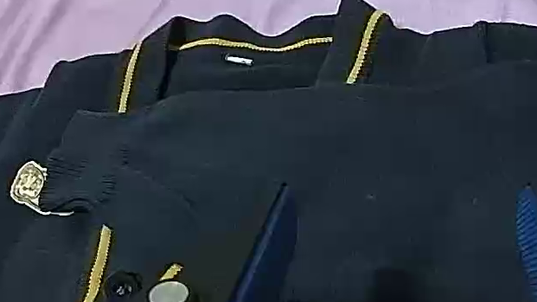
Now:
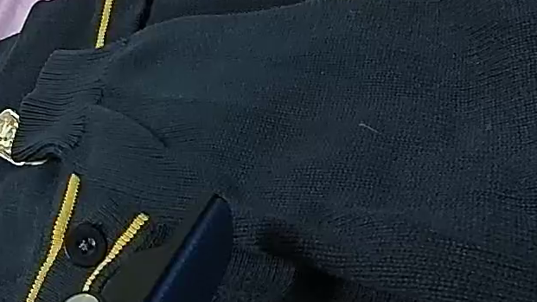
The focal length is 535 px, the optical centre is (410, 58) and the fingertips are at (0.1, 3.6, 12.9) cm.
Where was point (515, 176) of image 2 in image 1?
[499, 239]
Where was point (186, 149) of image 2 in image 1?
[212, 212]
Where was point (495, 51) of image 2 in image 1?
[483, 137]
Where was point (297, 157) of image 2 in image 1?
[312, 221]
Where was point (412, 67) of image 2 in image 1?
[412, 149]
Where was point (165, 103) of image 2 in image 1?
[190, 169]
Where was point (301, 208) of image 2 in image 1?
[317, 264]
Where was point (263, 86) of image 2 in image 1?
[280, 160]
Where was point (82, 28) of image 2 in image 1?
[104, 92]
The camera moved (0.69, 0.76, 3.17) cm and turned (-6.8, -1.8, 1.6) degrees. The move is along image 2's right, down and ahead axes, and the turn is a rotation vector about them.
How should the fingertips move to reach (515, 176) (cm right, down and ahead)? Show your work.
Match in image 1: (499, 239)
Lens distortion: small
Corrected for the turn = (499, 239) rotated by (6.8, 1.8, -1.6) degrees = (517, 169)
Parallax in y = 169 - 176 = -7 px, too small to triangulate
Depth ≈ 13.5 cm
Right of the camera = (x - centre x) · depth / focal length = (515 - 410) · 13.5 / 535 = 2.6 cm
Down from the camera = (y - centre y) · depth / focal length = (176 - 58) · 13.5 / 535 = 3.0 cm
Offset = (right, down, depth) - fingertips = (2.6, 3.0, 13.5) - (0.1, 3.6, 12.9) = (2.5, -0.6, 0.6) cm
If I closed now, would that point be between the fingertips? maybe
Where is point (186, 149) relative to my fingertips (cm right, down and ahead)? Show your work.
Match in image 1: (212, 212)
Lens distortion: large, but it mostly cancels out here
Corrected for the turn = (212, 212) rotated by (6.8, 1.8, -1.6) degrees = (239, 149)
Parallax in x = 239 - 186 = 53 px
Pixels from centre = 239 - 410 = -171 px
Depth = (focal length · move right - pixels from centre · move ahead) / parallax = (535 · 0.69 - (-171) · 3.17) / 53 = (369.15 - (-542.07)) / 53 = 911.22 / 53 = 17.2 cm
Right of the camera ≈ -7.8 cm
Down from the camera ≈ 3.1 cm
Offset = (right, down, depth) - fingertips = (-7.8, 3.1, 17.2) - (0.1, 3.6, 12.9) = (-7.9, -0.5, 4.3) cm
If I closed now, would that point be between the fingertips? no
